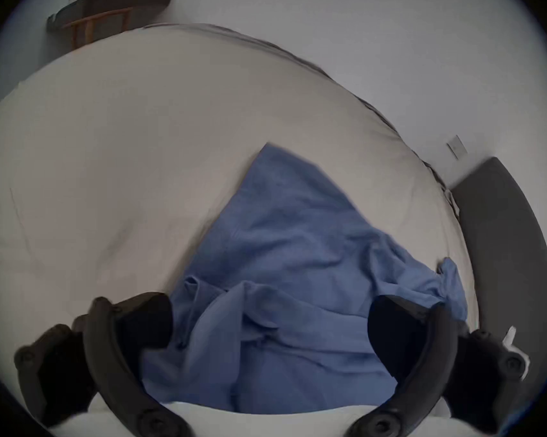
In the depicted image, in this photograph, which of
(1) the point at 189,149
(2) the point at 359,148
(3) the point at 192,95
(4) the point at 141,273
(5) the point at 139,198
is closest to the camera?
(4) the point at 141,273

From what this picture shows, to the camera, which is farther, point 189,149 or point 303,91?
point 303,91

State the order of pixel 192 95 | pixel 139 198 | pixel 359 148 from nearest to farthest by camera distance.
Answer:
pixel 139 198
pixel 192 95
pixel 359 148

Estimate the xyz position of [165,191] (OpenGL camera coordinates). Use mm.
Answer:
(-92, 22, -137)

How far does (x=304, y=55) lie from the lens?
2.160 feet

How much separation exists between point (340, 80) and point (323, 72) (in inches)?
3.89

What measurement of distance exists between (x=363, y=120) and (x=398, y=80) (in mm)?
470

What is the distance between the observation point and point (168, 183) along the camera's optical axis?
5.56 inches

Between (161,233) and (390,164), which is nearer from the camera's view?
(161,233)

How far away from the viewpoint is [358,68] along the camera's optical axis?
24.74 inches

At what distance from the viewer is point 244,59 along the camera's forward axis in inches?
14.85

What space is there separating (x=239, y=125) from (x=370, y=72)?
89.1 centimetres

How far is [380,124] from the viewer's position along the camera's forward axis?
0.67m

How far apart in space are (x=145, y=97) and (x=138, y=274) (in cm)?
22.9

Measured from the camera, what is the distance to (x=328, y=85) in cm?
58.6

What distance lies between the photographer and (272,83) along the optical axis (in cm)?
34.5

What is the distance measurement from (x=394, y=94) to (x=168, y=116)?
3.386 ft

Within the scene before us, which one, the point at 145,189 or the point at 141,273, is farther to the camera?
the point at 145,189

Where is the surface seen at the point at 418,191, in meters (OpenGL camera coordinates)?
(0.453, 0.077, -0.449)

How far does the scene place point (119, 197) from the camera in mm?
115

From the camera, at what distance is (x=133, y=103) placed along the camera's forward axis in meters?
0.16

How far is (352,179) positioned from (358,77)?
80.6 cm

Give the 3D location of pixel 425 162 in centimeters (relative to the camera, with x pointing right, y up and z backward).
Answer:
(97.2, 34.3, -86.1)
